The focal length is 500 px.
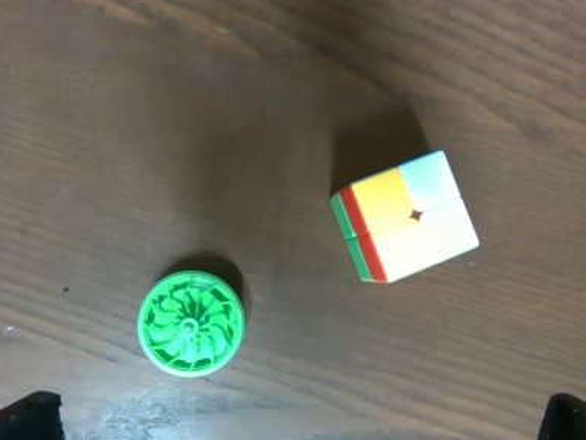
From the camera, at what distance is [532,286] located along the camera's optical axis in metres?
0.291

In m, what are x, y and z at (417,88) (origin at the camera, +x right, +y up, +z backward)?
(0.072, 0.076, -0.294)

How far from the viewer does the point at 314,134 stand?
28.4 cm

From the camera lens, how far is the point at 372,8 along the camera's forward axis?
0.296 m

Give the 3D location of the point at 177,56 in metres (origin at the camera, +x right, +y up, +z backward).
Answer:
(-0.063, 0.090, -0.279)

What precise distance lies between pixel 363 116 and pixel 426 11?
2.96 inches

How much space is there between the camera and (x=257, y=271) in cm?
27.2

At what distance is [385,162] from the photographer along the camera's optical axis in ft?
0.943

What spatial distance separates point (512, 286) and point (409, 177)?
0.360 feet

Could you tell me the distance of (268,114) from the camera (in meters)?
0.282

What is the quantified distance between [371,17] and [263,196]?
122 mm

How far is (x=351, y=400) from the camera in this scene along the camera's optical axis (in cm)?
27.2

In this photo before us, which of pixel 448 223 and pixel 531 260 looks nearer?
pixel 448 223

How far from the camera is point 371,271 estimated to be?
0.813ft

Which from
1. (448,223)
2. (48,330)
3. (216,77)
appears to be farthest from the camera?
(216,77)

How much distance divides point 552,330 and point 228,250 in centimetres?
19.6

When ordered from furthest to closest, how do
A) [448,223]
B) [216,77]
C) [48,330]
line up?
[216,77]
[48,330]
[448,223]

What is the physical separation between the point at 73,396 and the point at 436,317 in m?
0.201

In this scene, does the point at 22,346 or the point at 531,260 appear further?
the point at 531,260

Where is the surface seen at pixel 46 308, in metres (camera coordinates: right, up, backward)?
(-0.128, -0.046, -0.257)

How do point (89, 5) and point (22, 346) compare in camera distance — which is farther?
point (89, 5)

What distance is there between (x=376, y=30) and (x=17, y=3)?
19.7cm

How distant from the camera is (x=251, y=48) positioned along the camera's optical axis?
28.4 cm
